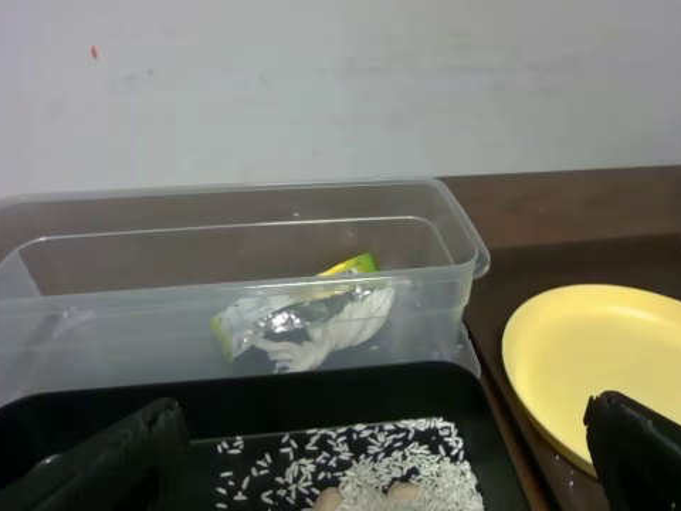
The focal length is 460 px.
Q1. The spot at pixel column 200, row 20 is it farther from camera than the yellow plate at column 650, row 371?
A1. Yes.

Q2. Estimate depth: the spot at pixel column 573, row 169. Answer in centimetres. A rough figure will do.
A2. 62

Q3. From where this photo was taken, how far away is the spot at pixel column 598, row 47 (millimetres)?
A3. 541

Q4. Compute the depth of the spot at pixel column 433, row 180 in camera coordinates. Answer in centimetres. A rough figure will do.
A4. 34

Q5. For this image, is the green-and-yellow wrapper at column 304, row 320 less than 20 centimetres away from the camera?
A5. No.

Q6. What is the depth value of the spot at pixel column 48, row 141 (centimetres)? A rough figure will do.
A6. 55

